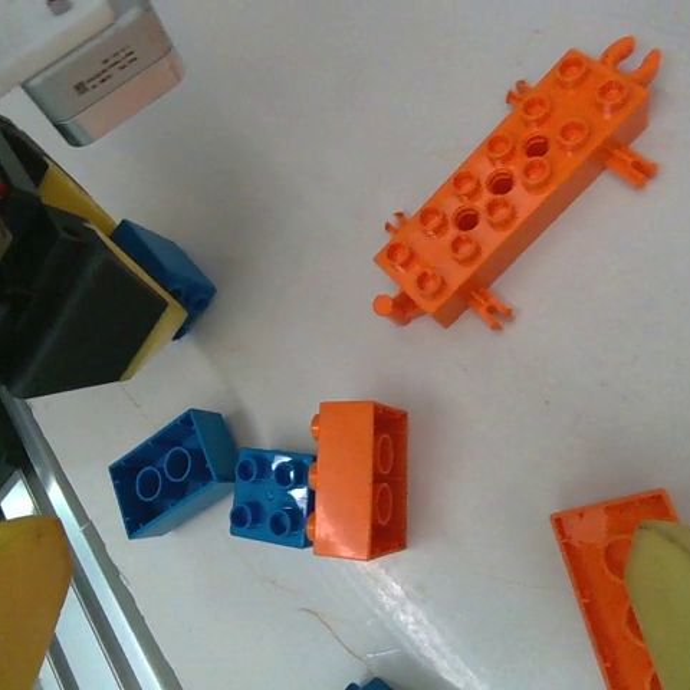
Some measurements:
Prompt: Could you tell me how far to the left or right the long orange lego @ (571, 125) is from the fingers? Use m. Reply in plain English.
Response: Approximately 0.070 metres to the right.

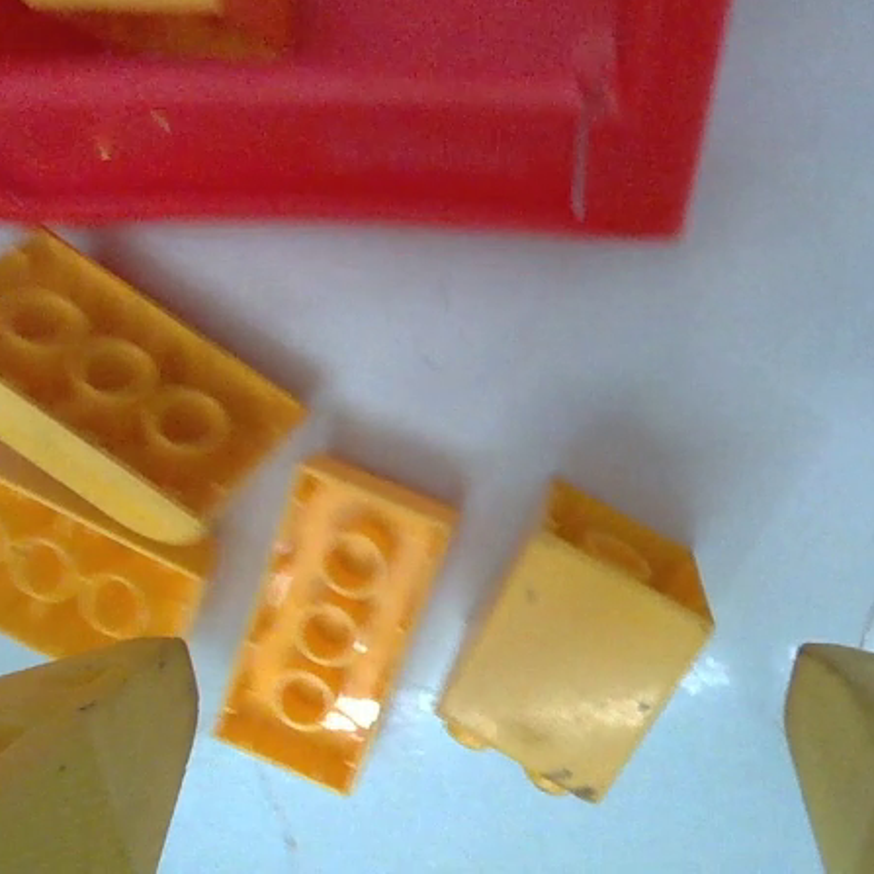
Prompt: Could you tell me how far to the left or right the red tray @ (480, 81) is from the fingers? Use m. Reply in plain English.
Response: Approximately 0.002 metres to the left.

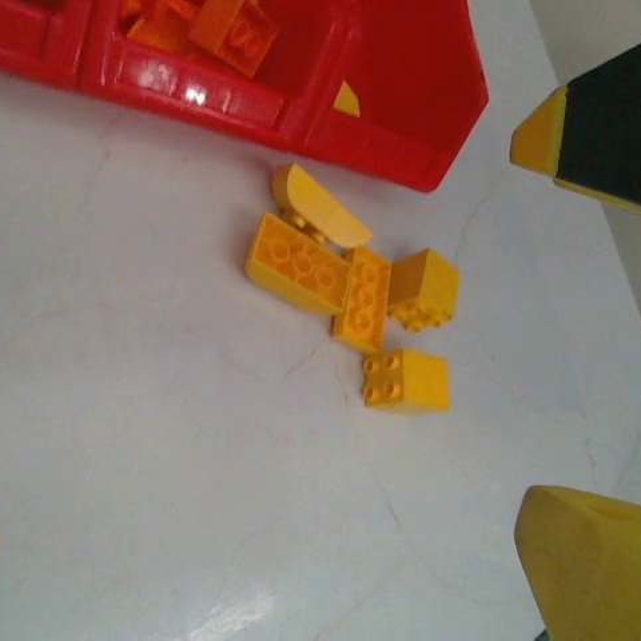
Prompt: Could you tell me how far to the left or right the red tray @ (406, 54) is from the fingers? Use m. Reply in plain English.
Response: Approximately 0.112 metres to the right.

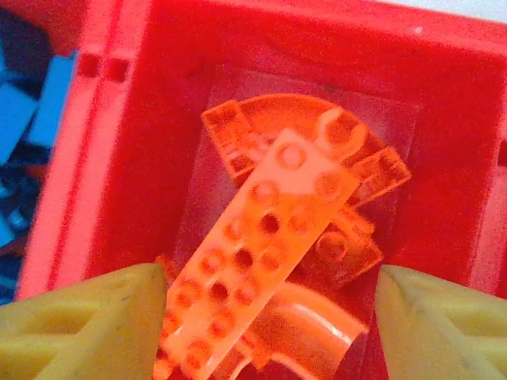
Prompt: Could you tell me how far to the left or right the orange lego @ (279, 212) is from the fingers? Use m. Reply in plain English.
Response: Approximately 0.003 metres to the right.

